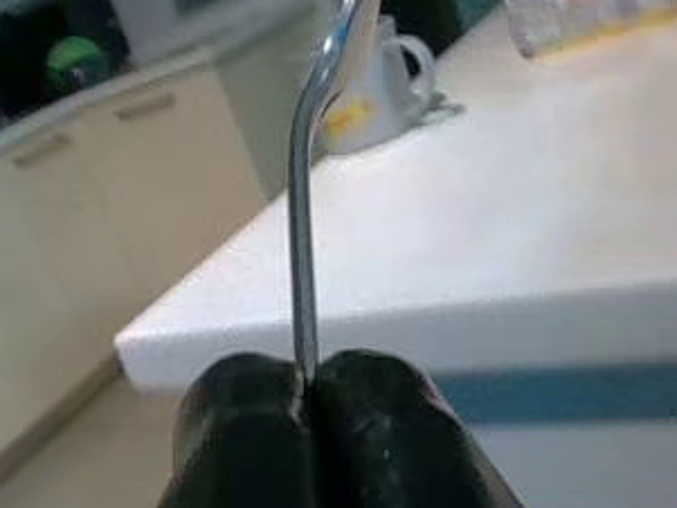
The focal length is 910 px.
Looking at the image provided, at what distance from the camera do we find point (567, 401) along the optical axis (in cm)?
35.6

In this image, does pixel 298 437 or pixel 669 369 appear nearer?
pixel 298 437

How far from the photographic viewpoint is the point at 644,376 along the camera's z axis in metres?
0.34

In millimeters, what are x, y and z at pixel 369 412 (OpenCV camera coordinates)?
(3, 14, 81)

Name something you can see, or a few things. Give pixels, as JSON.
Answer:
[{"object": "fork", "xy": [342, 46]}]

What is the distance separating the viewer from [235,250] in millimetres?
545

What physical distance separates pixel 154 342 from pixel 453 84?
1.296 feet

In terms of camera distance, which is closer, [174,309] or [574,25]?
[174,309]

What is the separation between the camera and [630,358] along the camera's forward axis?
0.33 m

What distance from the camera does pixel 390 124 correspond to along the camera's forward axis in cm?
64.1

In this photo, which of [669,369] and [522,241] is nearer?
[669,369]

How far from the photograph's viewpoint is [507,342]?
0.35m

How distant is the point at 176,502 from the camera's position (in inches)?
2.72

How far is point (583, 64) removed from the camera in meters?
0.65

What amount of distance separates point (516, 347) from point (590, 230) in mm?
66

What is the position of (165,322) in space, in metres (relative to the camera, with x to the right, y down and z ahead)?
(-0.089, 0.036, 0.464)

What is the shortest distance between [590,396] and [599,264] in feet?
0.16
